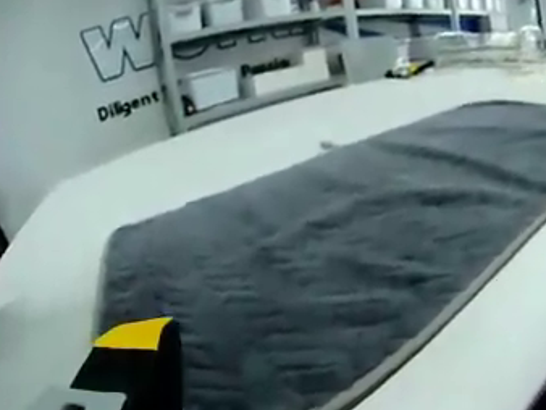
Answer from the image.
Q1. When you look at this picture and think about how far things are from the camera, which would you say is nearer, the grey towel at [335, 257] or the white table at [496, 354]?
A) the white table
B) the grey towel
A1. A

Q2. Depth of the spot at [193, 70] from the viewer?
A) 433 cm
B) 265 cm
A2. B

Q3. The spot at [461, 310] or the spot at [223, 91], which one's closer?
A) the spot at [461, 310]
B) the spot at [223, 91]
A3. A

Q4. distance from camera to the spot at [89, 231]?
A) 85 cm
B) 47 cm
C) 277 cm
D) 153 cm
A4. B

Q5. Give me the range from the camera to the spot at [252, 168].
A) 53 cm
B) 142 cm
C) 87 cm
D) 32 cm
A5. A

